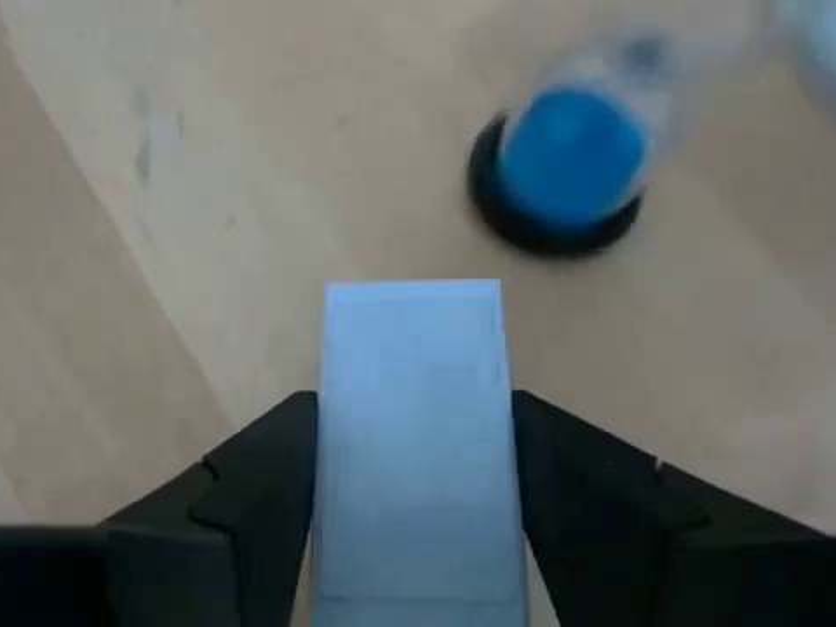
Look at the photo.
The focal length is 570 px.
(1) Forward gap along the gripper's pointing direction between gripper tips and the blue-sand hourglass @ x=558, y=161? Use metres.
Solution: Approx. 0.036 metres
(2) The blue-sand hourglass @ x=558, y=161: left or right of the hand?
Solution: Right
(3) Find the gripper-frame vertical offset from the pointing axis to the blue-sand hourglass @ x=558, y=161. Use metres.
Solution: Up by 0.044 metres
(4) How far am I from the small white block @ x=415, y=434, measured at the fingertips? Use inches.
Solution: Approx. 0.5 inches
